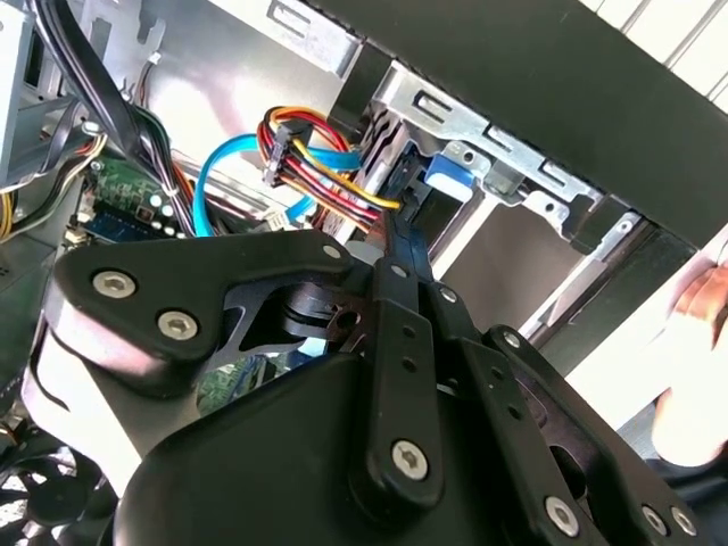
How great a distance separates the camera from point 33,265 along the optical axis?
0.32m

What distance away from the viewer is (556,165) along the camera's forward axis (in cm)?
14.2

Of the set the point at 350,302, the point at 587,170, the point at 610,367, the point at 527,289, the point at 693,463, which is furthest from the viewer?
the point at 693,463

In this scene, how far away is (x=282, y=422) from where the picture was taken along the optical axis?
68 mm

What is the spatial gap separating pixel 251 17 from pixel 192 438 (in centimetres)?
11.0

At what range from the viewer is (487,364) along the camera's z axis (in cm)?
9.5

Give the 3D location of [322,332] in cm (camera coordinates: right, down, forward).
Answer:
(-1.0, 1.6, 11.8)

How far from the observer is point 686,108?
13.0 centimetres

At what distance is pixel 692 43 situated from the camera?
0.28 metres

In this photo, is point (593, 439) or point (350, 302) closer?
point (593, 439)

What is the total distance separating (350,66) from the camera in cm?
12.8

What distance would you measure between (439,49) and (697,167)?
8.9 cm

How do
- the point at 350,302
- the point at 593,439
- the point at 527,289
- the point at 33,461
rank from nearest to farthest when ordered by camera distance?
the point at 593,439
the point at 350,302
the point at 527,289
the point at 33,461

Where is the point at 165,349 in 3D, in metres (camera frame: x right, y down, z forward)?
(-0.029, 0.012, 0.066)

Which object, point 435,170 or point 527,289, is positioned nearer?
point 435,170

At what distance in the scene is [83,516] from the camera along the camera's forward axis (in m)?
0.32

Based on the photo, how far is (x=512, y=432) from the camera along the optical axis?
0.08m

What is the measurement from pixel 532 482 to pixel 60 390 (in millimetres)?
77

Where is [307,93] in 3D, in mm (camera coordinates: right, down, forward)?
(-36, -114, 291)

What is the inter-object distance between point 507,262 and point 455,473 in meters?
0.18

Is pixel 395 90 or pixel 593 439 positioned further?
pixel 395 90

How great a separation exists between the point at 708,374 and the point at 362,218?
374mm

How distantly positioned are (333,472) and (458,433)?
0.03 meters
